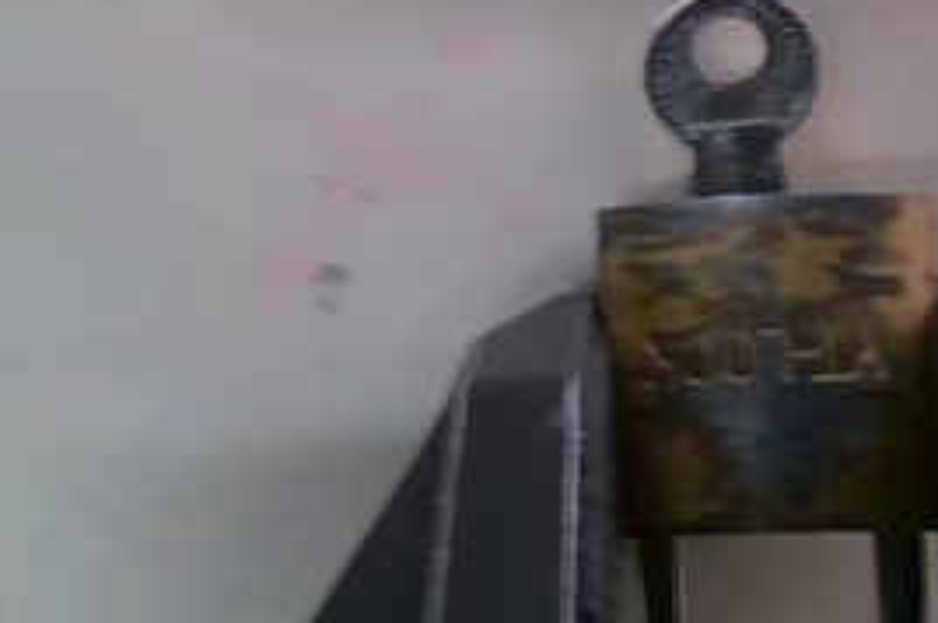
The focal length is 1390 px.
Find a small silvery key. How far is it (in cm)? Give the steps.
Pixel: (729, 89)
Opposite edges: (645, 92), (813, 92)
Size in pixels = 813 - 645 = 168 px
True size ≈ 1.2 cm
Depth = focal length · true size / size in pixels = 1390 · 1.2 / 168 = 9.9 cm
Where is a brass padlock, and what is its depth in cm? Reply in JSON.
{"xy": [775, 365], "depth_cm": 9.0}
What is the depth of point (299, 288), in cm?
10.5
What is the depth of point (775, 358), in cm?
9.1
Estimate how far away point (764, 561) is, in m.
0.098
